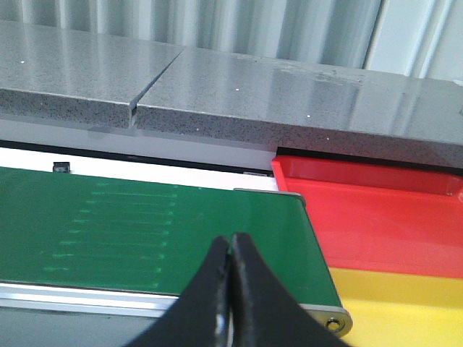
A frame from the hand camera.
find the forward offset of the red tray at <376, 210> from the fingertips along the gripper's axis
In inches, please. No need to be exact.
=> 14in
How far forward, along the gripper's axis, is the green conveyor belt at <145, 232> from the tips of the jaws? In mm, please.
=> 162mm
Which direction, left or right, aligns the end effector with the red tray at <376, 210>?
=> right
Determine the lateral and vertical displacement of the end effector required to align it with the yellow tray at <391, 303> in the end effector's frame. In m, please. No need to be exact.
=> right by 0.15m, then down by 0.18m
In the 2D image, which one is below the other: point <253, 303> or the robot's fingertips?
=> point <253, 303>
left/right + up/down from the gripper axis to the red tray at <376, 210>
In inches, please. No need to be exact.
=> right by 8in, then down by 7in
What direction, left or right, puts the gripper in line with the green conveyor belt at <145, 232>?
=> left
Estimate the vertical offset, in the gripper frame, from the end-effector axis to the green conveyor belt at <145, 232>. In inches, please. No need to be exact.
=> down by 3in
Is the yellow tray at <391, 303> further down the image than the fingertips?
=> yes
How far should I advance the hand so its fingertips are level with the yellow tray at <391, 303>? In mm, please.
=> 184mm
